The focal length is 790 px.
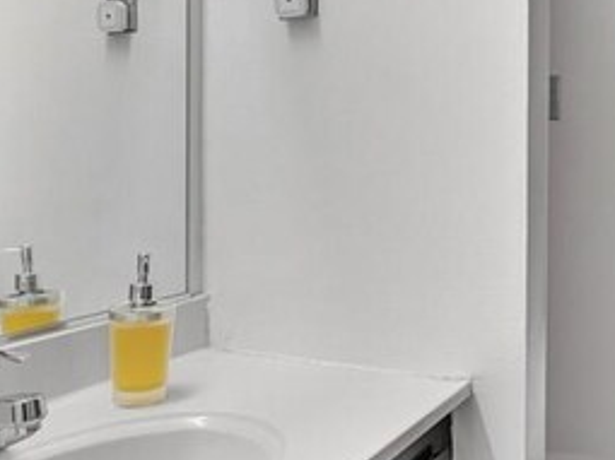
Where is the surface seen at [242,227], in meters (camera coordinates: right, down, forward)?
(-0.11, -0.01, 1.41)

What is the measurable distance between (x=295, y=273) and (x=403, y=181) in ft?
0.84

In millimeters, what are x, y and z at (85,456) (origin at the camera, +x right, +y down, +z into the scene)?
(-269, 279, 1055)

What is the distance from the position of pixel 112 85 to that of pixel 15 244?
1.00 ft

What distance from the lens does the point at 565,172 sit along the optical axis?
6.10ft

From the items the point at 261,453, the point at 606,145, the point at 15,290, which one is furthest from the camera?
the point at 606,145

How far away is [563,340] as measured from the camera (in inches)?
76.3

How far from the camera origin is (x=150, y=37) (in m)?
1.38

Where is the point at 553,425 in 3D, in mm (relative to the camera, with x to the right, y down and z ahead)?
(627, 495, 1975)

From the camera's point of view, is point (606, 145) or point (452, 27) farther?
point (606, 145)

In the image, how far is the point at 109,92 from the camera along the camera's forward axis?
1.35 m

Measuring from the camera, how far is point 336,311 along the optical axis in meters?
1.32

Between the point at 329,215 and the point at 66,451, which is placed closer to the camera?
the point at 66,451

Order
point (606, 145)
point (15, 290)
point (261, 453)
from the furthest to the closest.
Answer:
point (606, 145) → point (15, 290) → point (261, 453)

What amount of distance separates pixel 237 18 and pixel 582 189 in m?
0.95

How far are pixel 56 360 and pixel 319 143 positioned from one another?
1.67 ft

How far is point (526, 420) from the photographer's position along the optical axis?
46.1 inches

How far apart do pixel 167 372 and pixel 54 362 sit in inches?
6.2

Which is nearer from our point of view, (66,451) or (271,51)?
(66,451)

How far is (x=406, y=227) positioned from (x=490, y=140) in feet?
0.64

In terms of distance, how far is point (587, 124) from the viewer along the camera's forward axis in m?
1.82

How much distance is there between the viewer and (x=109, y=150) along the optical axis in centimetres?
135

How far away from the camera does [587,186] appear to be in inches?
72.6
